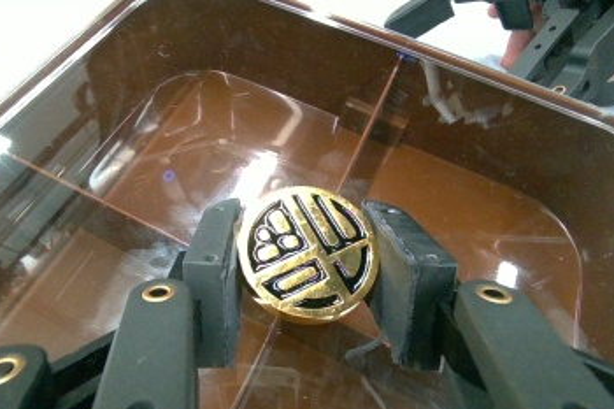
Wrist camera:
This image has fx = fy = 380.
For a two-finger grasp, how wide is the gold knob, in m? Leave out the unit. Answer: 0.034
